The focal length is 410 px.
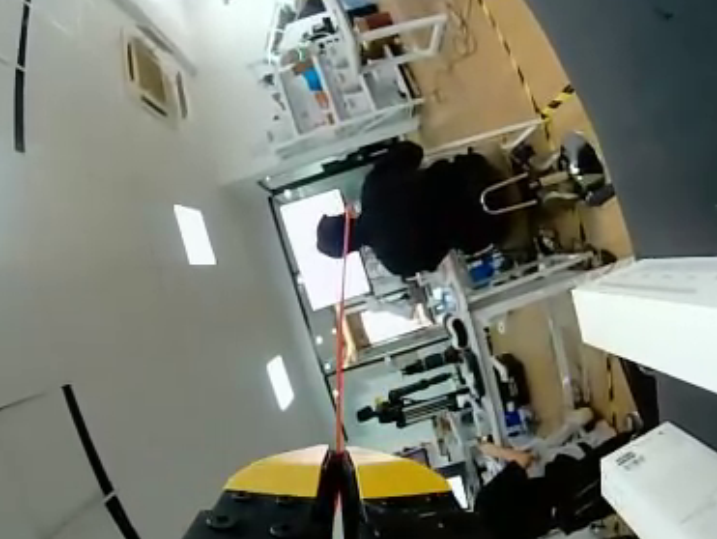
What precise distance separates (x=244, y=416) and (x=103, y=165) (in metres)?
2.497

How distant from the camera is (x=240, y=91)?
4.591 m

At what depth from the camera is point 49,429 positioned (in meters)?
1.333

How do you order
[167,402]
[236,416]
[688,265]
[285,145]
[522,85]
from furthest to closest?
1. [285,145]
2. [236,416]
3. [167,402]
4. [522,85]
5. [688,265]

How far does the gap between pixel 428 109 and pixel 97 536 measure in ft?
14.597

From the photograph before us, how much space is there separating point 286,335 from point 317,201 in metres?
3.887

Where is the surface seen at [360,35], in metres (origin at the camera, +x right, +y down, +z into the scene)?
(0.030, -1.641, 2.529)

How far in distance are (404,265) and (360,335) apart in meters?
4.684

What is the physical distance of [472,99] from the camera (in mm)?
2725

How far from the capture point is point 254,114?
4.605m

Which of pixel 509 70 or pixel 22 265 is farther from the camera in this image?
pixel 509 70

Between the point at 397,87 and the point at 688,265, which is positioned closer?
the point at 688,265

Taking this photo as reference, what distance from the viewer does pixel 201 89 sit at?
4610mm

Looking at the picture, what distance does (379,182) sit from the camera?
1.559 meters

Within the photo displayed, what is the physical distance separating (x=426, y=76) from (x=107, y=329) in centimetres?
346.9

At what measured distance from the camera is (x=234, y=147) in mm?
4649

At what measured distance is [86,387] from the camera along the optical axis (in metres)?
1.689

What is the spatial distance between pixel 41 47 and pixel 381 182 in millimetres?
2402

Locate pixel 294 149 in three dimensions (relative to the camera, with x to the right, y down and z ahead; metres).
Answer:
(-0.749, -1.427, 4.664)

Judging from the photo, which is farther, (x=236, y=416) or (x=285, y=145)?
(x=285, y=145)

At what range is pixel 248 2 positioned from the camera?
178.48 inches

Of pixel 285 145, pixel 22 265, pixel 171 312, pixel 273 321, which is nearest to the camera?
pixel 22 265

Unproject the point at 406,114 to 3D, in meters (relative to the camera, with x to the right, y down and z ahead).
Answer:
(0.586, -1.835, 4.585)
